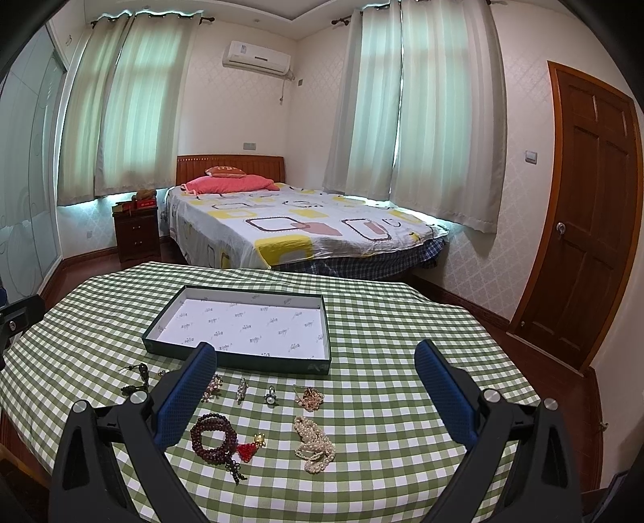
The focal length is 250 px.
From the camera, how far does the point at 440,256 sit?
5.543ft

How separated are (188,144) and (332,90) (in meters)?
1.648

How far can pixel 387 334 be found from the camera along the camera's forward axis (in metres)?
0.492

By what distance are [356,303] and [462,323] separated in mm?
292

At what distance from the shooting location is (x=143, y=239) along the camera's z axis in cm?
189.5

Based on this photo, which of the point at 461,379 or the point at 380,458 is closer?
the point at 461,379

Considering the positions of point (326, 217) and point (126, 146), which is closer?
point (326, 217)

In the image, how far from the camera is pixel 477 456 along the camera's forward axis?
0.138 ft

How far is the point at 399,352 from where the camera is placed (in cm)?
44.0

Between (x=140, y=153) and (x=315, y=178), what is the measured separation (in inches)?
75.85

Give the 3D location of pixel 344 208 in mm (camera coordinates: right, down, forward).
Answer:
(213, -473, 1656)

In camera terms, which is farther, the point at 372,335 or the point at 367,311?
the point at 367,311

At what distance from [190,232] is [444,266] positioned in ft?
5.776

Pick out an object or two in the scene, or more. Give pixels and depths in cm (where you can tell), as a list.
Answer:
- ring [271,397]
- wooden door [584,217]
- red tassel [248,449]: 23.6 cm
- pearl necklace [314,445]
- shallow dark-green box [238,356]: 35.5 cm

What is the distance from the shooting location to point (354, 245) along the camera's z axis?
1.027m

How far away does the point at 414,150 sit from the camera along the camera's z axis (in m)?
1.576

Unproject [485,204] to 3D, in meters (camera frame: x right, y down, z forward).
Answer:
(1.111, -0.464, 1.266)

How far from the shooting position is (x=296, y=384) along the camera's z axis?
0.355 m
